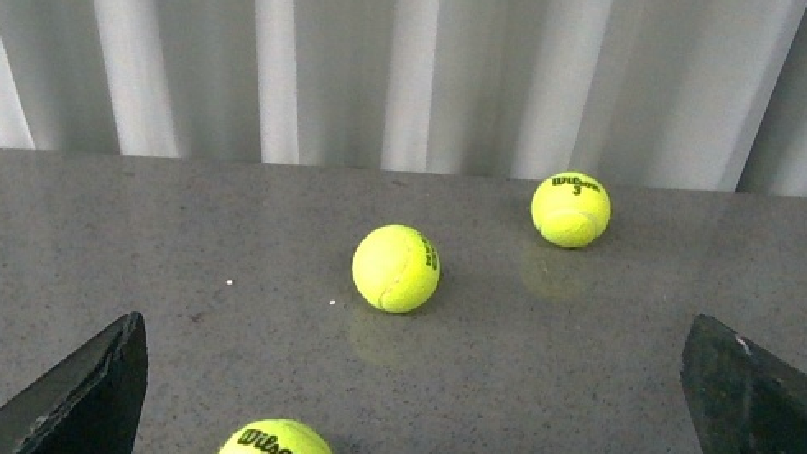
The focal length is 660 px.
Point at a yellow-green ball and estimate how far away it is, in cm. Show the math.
Pixel: (571, 209)
Edges: (531, 209), (610, 209)
Span in the image = 610 - 531 = 79 px
True span ~ 6.8 cm
Depth = focal length * true span / span in the image = 660 * 6.8 / 79 = 56.8 cm
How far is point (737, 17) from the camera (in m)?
0.613
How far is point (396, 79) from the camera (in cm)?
66.3
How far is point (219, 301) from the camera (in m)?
0.512
